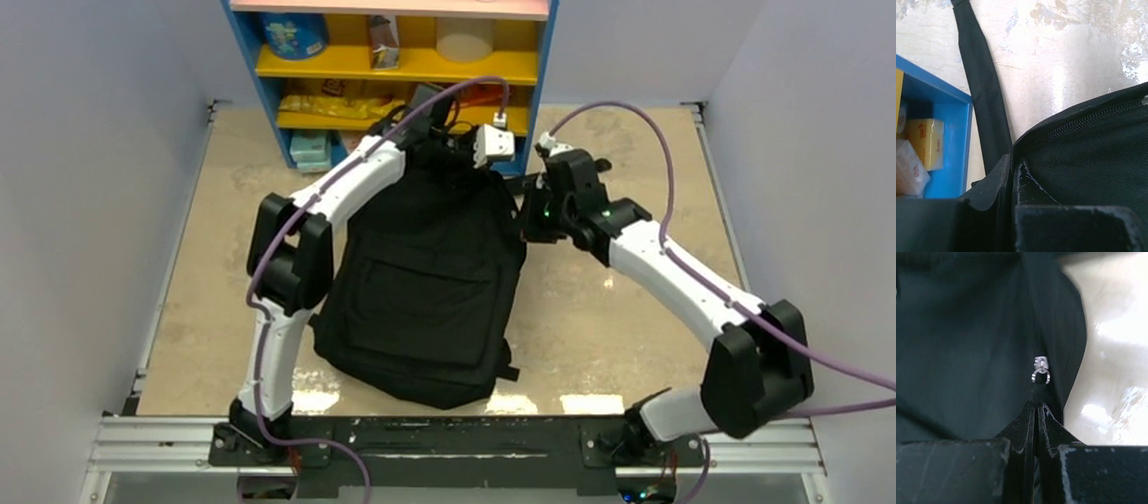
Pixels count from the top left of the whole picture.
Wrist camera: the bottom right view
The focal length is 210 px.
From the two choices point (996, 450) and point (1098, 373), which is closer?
point (996, 450)

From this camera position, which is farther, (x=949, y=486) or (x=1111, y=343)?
(x=1111, y=343)

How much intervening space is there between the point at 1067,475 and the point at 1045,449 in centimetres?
4.0

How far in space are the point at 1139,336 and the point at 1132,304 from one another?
0.04 meters

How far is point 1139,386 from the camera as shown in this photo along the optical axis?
0.790 feet

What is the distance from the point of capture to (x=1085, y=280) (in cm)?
25.2

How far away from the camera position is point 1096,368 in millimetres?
260

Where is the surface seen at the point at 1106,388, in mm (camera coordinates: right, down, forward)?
(109, 14, 258)

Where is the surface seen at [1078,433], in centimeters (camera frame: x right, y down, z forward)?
(8.0, 7.8, 28.1)

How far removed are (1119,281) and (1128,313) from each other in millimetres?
39

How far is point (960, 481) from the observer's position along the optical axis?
0.100 ft

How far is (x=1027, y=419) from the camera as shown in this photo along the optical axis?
105 millimetres

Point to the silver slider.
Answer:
(1040, 368)

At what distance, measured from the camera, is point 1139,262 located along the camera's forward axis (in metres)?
0.23

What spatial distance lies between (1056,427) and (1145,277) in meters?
0.23

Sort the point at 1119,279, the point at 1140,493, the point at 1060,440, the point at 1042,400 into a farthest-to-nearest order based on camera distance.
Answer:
1. the point at 1119,279
2. the point at 1042,400
3. the point at 1060,440
4. the point at 1140,493

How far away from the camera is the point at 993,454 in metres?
0.03

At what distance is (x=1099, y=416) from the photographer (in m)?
0.27
